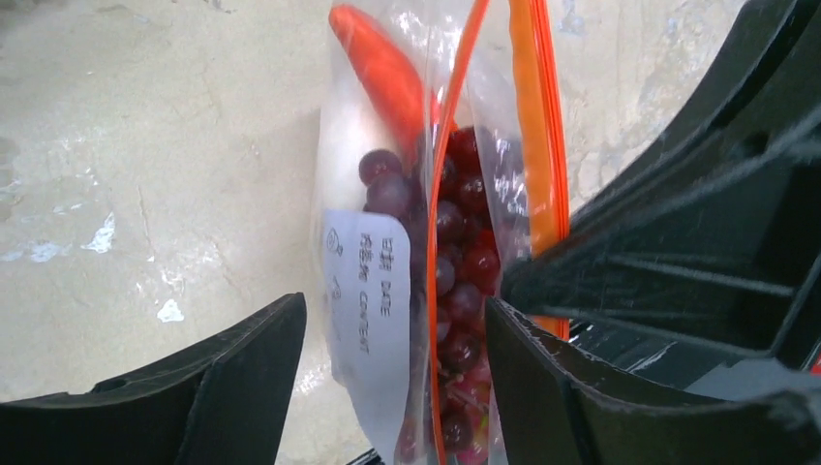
the orange carrot forward separation from the jaw tips along the gripper's axis = 101 millimeters
the orange carrot side-to-side offset from the gripper axis = 7 millimeters to the left
